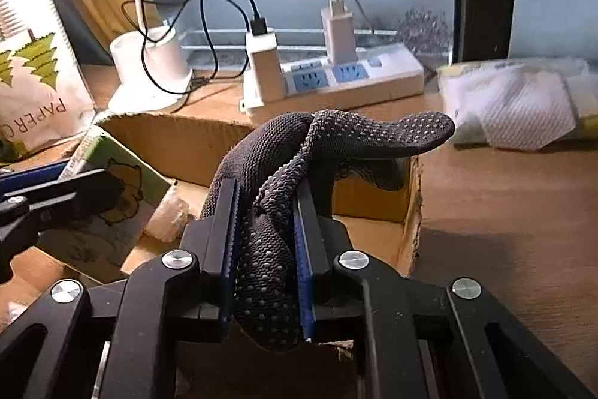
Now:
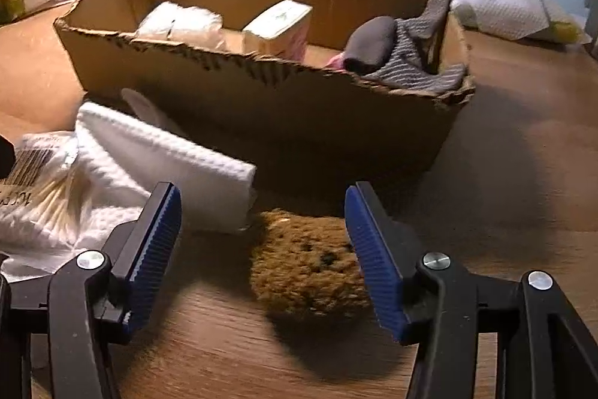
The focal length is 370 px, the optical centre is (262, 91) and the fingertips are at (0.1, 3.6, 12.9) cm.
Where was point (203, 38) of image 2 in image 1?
[157, 217]
